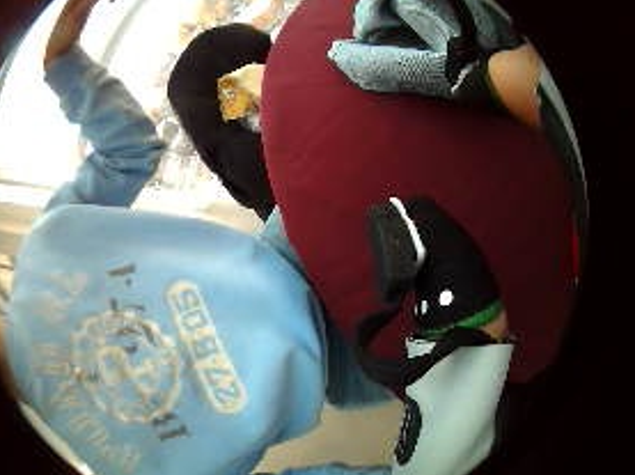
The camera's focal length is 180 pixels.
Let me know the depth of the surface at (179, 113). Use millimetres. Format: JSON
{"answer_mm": 363}
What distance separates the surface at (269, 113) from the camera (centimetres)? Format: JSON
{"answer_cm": 18.1}
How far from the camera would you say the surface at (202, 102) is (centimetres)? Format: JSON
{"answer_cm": 36.8}
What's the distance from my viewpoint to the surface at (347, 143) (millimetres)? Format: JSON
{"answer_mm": 144}
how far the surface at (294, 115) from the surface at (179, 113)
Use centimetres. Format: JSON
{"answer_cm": 51.0}
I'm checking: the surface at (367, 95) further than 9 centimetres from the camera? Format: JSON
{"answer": true}
